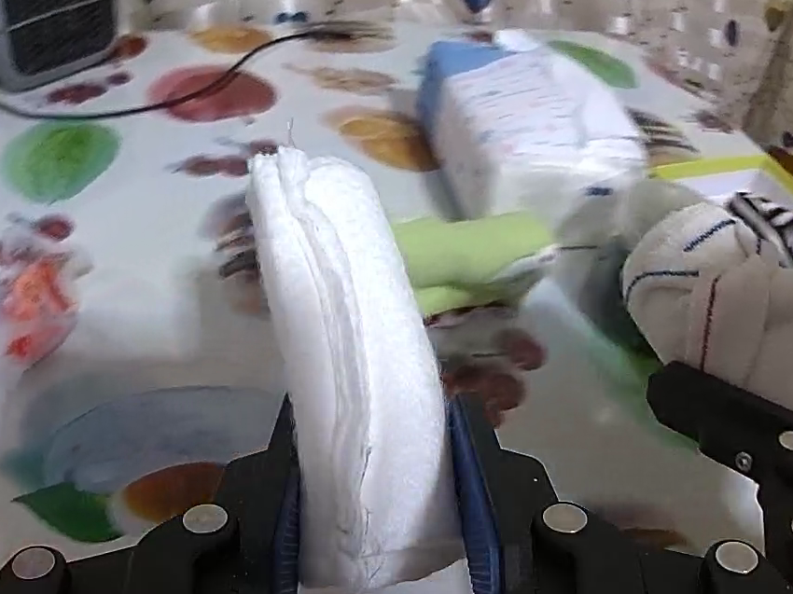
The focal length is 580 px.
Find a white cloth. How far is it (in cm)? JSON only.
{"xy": [708, 289], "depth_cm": 12.6}
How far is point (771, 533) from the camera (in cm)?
8.1
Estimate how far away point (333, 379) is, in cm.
10.4
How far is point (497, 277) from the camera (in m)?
0.227
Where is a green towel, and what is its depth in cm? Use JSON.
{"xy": [460, 264], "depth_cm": 22.1}
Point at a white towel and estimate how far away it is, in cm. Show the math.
Pixel: (351, 336)
Edges: (287, 374), (433, 353)
Size in the image = √((433 - 287)² + (374 - 353)²) = 148 px
Real size ≈ 3.0 cm
Depth = focal length · real size / size in the image = 580 · 3.0 / 148 = 11.8 cm
